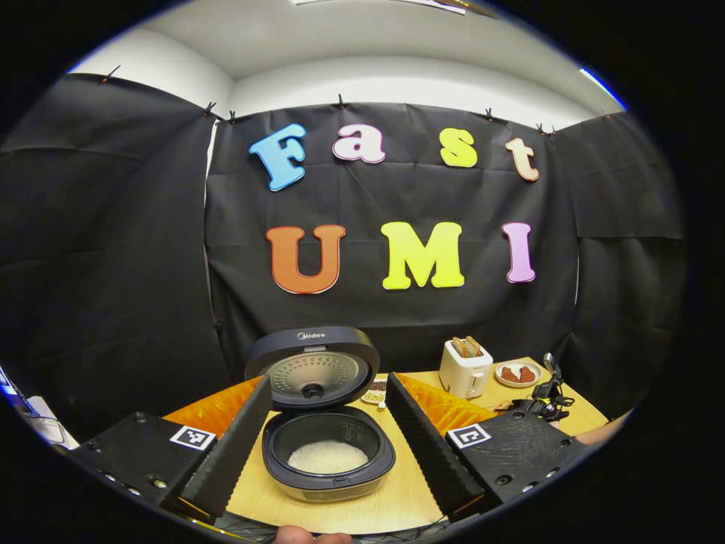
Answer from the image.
(1) Report the depth value at point column 165, row 138. (Unit: mm)
Solution: From the lens, point column 165, row 138 is about 561 millimetres away.
(2) Estimate the camera's range to point column 425, row 357. (Unit: mm)
Solution: Judging by eye, point column 425, row 357 is 970 millimetres from the camera.
(3) In this picture, how far from the camera is point column 331, row 457, in mm?
Solution: From the lens, point column 331, row 457 is about 353 millimetres away.
